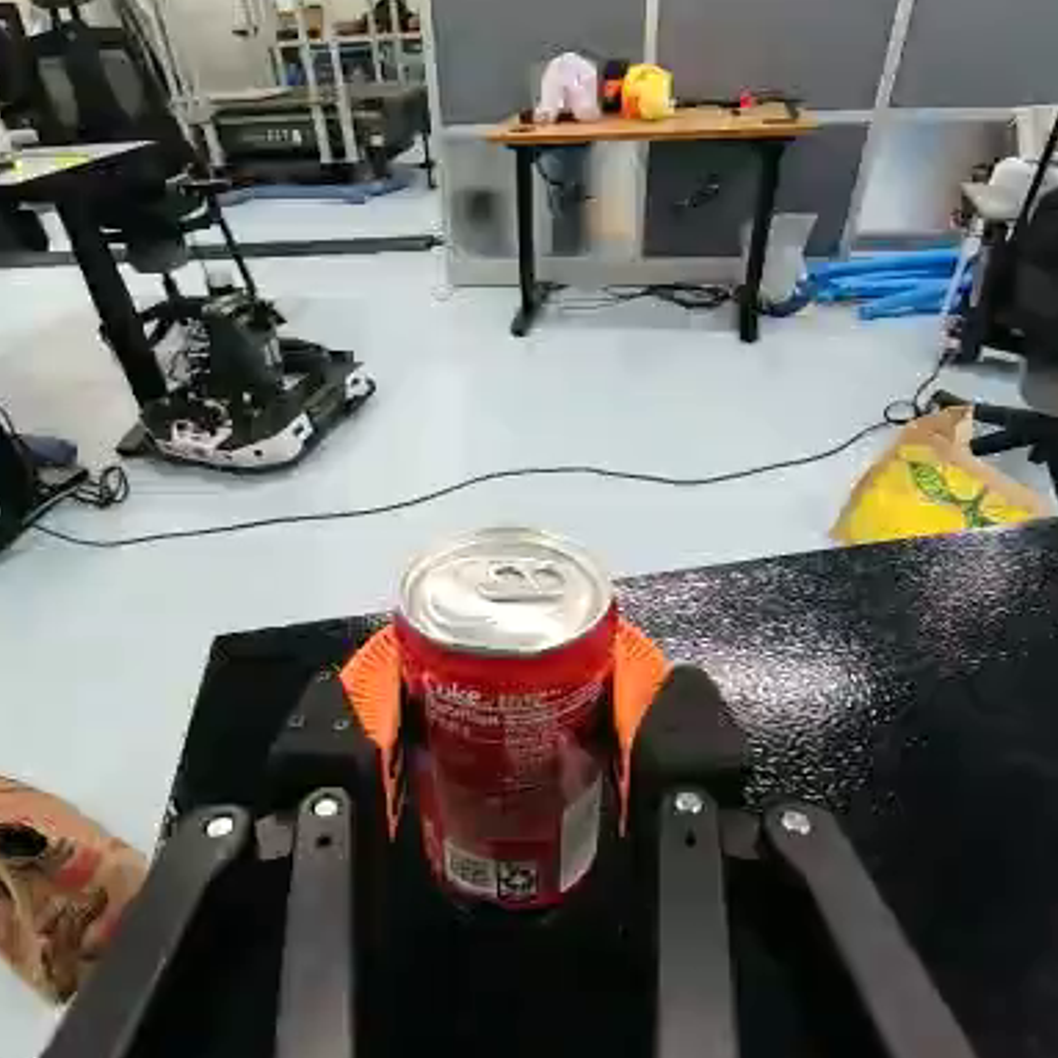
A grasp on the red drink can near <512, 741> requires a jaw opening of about 44 mm.
